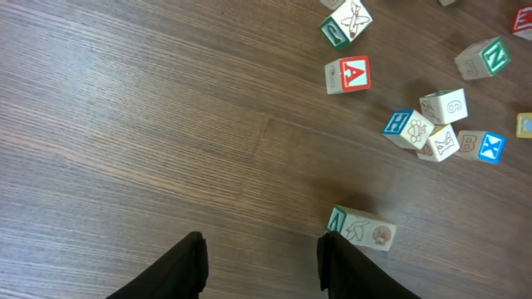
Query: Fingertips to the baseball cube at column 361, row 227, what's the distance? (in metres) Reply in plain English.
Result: Measured from the fingertips, the baseball cube at column 361, row 227 is 0.199 m away.
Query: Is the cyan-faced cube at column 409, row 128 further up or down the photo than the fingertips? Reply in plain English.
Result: The cyan-faced cube at column 409, row 128 is further up in the photo.
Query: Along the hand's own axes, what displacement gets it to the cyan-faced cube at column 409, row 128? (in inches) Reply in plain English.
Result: Measured from the fingertips in the gripper's frame, the cyan-faced cube at column 409, row 128 lies 5.6 in right, 1.0 in down and 7.0 in forward.
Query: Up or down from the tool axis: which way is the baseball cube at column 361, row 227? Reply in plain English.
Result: For pointing at the baseball cube at column 361, row 227, the required vertical shift in gripper coordinates is down.
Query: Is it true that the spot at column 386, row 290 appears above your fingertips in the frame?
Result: No.
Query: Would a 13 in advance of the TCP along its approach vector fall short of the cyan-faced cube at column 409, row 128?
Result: no
